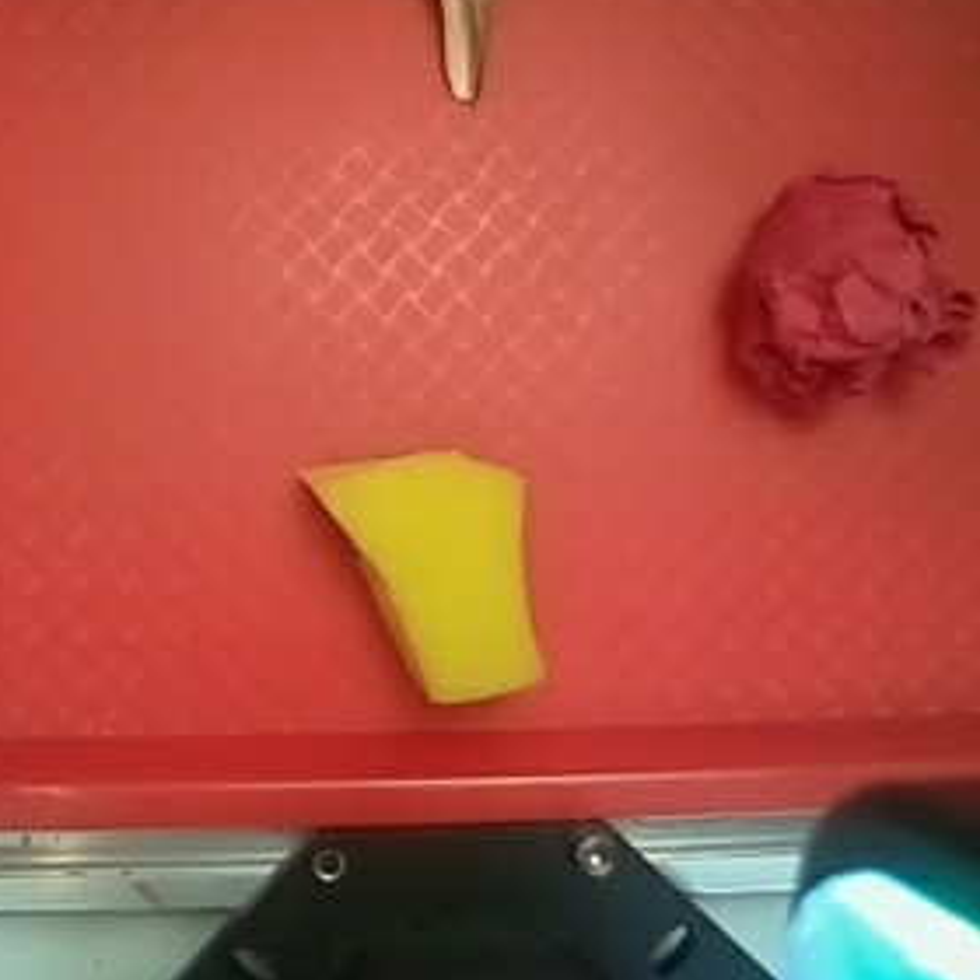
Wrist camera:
Operator: Is a small leftward camera yaw a good way to centre the crumpled red ball?
Robot: No.
Operator: Assuming x increases rightward, does the crumpled red ball have a smaller x-coordinate than the image's centre pixel?
Robot: No.
Operator: If you slide a card upward over the picture from the bottom, which of the yellow sponge wedge or the crumpled red ball disappears sooner?
Robot: The yellow sponge wedge.
Operator: If you rotated this photo by 180 degrees, would the yellow sponge wedge be the higher of the two, compared with the crumpled red ball?
Robot: Yes.
